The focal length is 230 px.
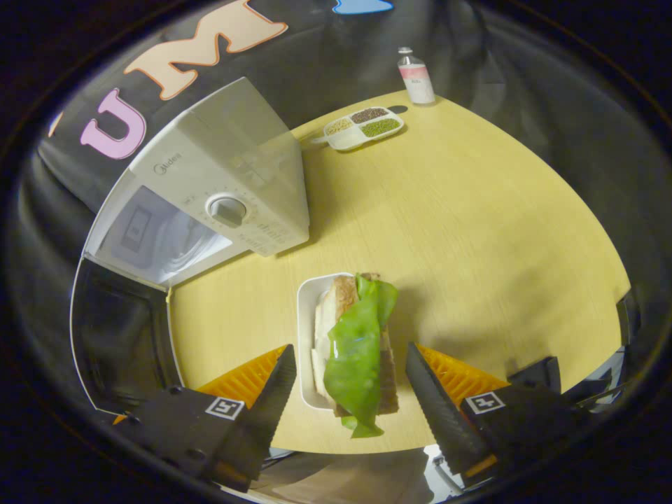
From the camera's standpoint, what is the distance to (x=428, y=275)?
223mm

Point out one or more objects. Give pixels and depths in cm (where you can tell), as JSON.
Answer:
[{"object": "divided dish", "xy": [363, 127], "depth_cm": 37.4}, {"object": "microwave oven", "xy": [213, 189], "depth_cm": 18.8}, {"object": "tray", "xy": [306, 314], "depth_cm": 21.9}, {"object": "table", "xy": [494, 231], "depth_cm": 20.8}, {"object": "bottle", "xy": [415, 77]}, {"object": "food", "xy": [353, 343], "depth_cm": 10.4}]

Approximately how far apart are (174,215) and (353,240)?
17.70 inches

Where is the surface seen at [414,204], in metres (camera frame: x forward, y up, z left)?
(0.268, 0.070, -0.100)

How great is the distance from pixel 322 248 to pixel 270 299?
107mm

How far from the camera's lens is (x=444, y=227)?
238mm

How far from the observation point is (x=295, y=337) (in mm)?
254

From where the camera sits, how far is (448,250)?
224 millimetres

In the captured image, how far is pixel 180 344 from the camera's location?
13.44 inches

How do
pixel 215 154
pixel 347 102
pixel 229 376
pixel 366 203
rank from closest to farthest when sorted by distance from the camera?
pixel 229 376 → pixel 215 154 → pixel 366 203 → pixel 347 102

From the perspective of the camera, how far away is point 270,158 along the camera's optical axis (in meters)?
0.245

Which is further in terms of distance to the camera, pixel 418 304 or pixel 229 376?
pixel 418 304

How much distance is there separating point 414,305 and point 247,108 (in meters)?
0.335

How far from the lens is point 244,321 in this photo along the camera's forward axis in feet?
0.972

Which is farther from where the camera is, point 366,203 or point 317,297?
point 366,203

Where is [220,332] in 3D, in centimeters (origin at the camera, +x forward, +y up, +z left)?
(30.8, -14.5, 18.9)

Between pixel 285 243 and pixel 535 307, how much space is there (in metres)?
0.312

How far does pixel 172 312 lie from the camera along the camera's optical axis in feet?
1.294
